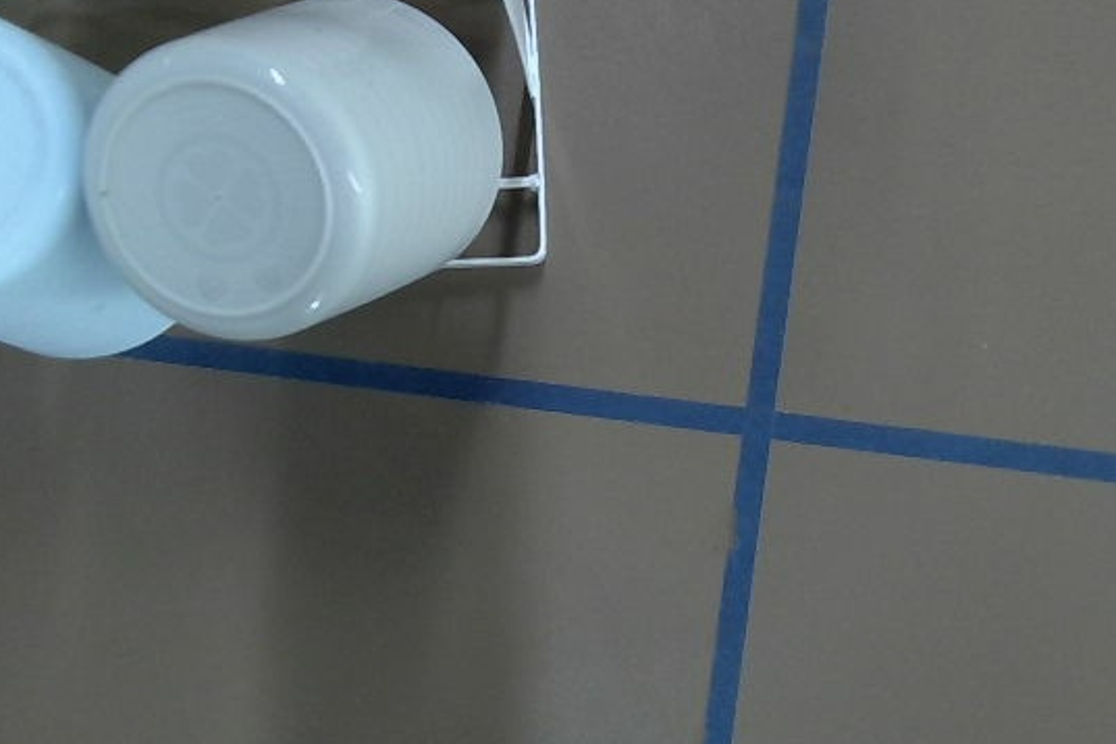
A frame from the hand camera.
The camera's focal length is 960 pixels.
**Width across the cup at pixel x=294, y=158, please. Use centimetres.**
About 5.9 centimetres

